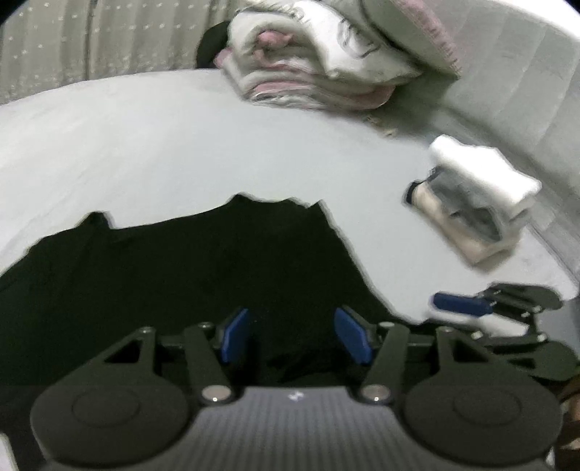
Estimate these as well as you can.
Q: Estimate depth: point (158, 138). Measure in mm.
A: 384 mm.
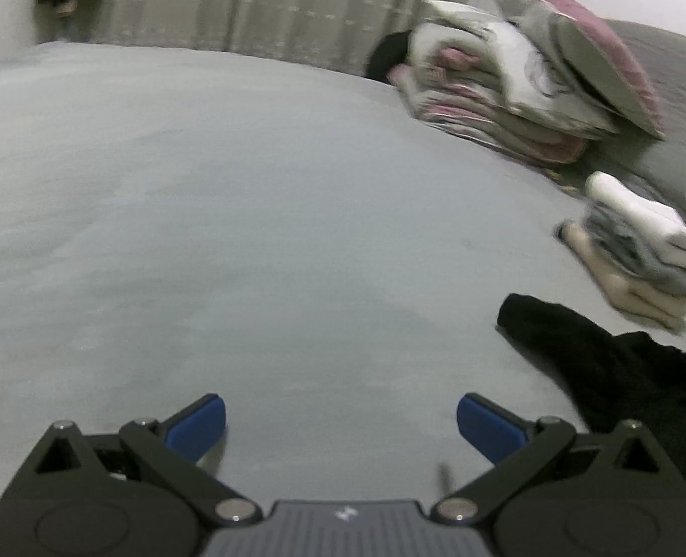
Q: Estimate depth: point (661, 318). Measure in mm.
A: 397 mm.
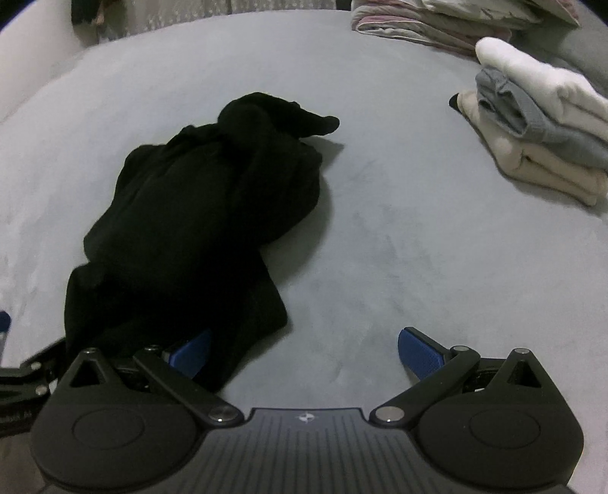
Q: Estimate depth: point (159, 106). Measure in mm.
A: 306 mm.
